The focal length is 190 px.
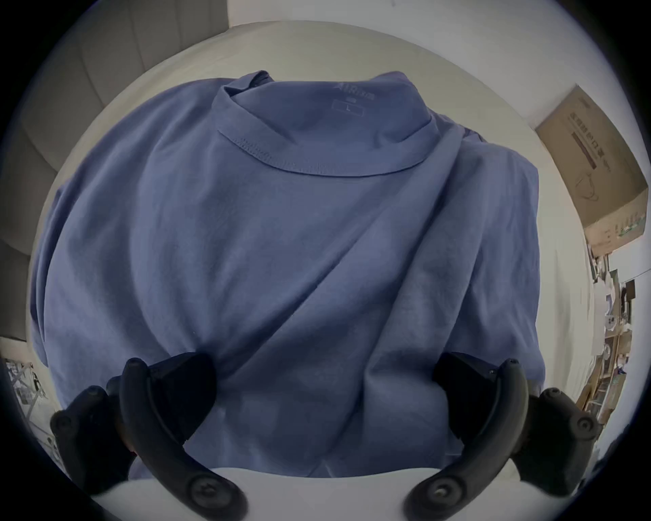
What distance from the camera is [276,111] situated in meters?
0.090

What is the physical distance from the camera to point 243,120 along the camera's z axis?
88mm

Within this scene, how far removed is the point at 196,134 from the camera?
3.36 inches

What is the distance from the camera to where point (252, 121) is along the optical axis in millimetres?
89

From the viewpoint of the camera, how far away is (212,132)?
0.086m

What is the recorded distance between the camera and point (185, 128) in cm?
8.3

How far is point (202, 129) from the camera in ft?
0.282
